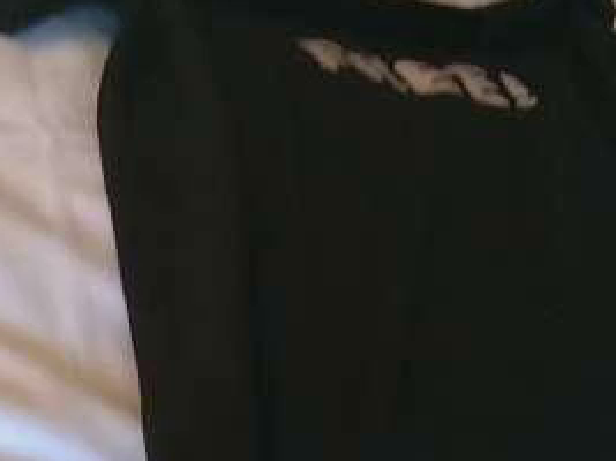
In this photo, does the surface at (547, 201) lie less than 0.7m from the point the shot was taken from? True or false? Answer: True
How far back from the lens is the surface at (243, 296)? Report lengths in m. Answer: About 0.337m
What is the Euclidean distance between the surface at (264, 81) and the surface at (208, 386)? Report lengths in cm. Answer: About 27.4cm
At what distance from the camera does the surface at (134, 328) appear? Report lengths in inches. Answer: About 12.3in
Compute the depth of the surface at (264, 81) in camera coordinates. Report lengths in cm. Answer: About 53.7cm
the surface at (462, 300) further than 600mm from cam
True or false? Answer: False
